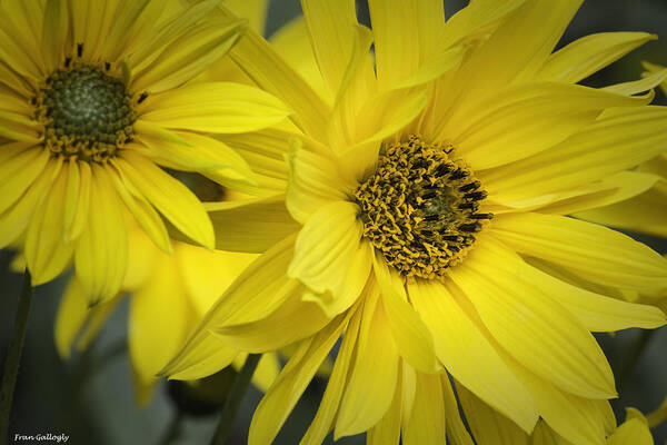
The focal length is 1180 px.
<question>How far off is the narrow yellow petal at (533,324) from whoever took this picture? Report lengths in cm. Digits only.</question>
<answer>15.4</answer>
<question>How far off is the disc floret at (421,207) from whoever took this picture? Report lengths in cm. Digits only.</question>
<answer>16.8</answer>
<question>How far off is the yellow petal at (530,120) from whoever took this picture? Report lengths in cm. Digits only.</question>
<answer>15.8</answer>
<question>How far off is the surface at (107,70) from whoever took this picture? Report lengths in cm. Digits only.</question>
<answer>15.2</answer>
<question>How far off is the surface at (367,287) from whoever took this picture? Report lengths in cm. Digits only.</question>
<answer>15.6</answer>
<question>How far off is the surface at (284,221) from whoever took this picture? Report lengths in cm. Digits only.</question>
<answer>15.2</answer>
